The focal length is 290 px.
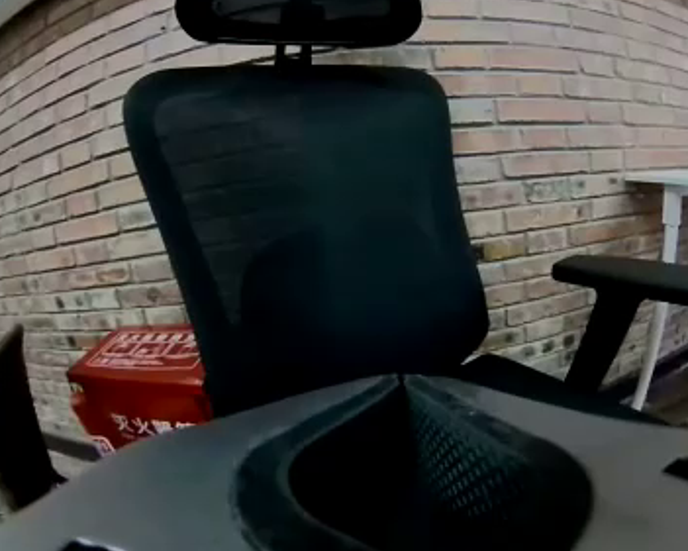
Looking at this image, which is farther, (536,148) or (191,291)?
(536,148)

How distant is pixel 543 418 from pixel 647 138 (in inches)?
37.72

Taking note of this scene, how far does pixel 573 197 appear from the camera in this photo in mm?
558

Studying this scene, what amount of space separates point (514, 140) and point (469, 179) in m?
0.142

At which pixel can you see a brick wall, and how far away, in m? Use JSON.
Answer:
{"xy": [596, 67], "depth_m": 0.443}

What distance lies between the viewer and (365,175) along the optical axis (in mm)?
447

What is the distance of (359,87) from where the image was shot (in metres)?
0.452

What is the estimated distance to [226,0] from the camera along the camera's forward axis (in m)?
0.294

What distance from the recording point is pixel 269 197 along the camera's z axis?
1.333ft

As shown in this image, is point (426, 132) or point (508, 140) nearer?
point (426, 132)

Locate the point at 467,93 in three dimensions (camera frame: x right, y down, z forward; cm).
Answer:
(25.0, -38.3, 50.5)

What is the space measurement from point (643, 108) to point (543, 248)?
51.4 cm

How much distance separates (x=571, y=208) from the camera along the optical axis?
1.864ft

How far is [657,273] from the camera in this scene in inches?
9.72

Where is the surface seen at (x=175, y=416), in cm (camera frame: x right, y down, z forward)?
(-32.0, 26.8, 51.7)

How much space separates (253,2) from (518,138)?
1.880ft

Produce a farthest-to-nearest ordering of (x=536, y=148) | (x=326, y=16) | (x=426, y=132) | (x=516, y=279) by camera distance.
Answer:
(x=516, y=279) → (x=536, y=148) → (x=426, y=132) → (x=326, y=16)

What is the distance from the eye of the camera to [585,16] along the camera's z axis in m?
0.399
